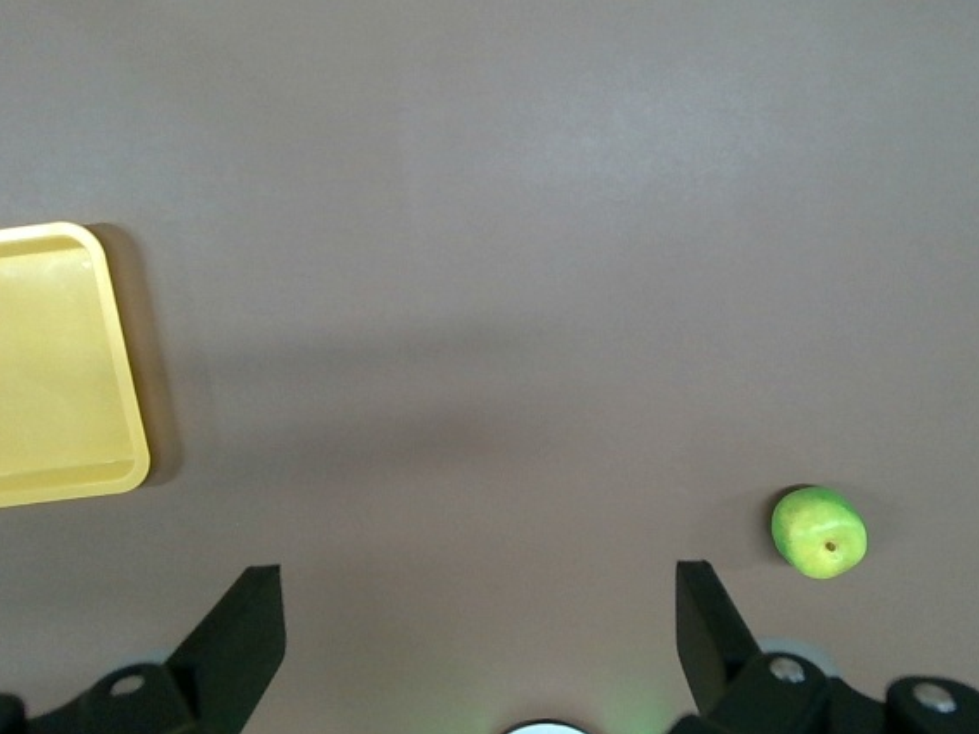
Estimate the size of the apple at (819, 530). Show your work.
True size ≈ 7.8 cm
Edges: (787, 563), (847, 503)
Size in the image = √((847 − 787)² + (563 − 503)²) = 85 px
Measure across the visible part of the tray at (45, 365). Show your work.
True size ≈ 26.7 cm
Edges: (28, 226), (61, 499)
Size in the image = √((61 − 28)² + (499 − 226)²) = 275 px
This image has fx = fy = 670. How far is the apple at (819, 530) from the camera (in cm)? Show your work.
Distance = focal length × true size / size in the image = 670 × 7.8 / 85 = 61.5 cm
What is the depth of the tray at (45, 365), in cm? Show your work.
Distance = focal length × true size / size in the image = 670 × 26.7 / 275 = 65.1 cm
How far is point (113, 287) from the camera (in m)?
0.625
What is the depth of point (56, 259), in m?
0.639
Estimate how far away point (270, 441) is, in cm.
67.0
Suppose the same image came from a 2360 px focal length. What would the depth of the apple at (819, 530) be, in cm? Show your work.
Distance = focal length × true size / size in the image = 2360 × 7.8 / 85 = 216.6 cm
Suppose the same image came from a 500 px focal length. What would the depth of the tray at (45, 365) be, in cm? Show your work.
Distance = focal length × true size / size in the image = 500 × 26.7 / 275 = 48.5 cm
